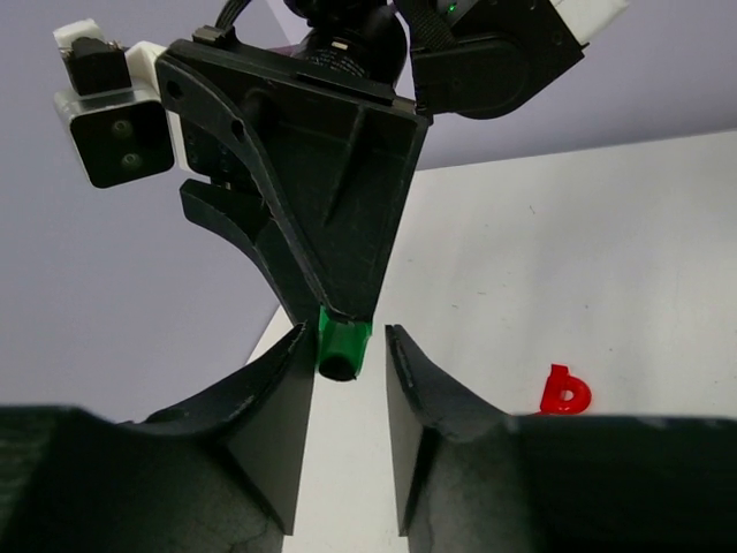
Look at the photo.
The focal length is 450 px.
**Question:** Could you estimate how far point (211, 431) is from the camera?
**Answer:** Around 6.3 cm.

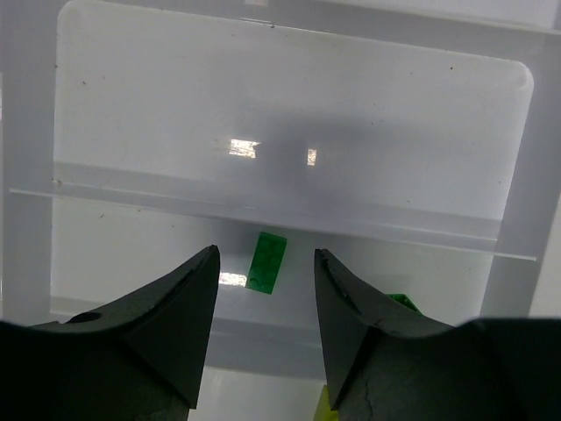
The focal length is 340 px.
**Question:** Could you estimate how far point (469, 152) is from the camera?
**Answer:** Around 19.1 cm.

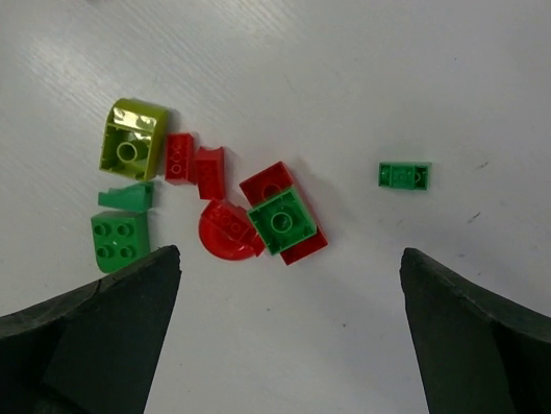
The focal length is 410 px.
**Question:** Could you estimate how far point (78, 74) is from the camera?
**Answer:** Around 28.1 cm.

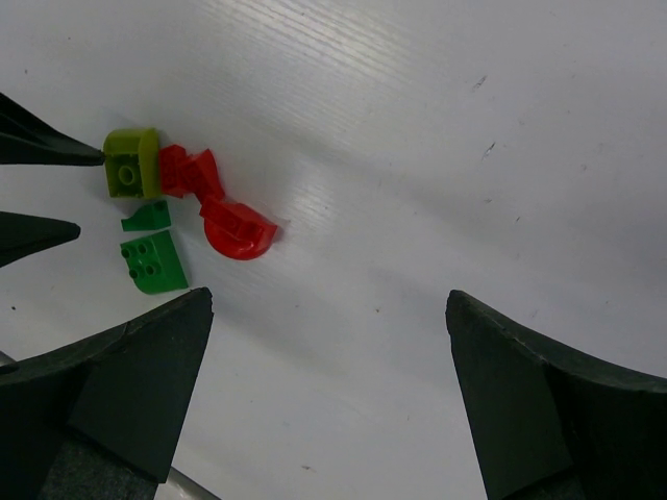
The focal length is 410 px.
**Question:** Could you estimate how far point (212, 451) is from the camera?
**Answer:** Around 36.0 cm.

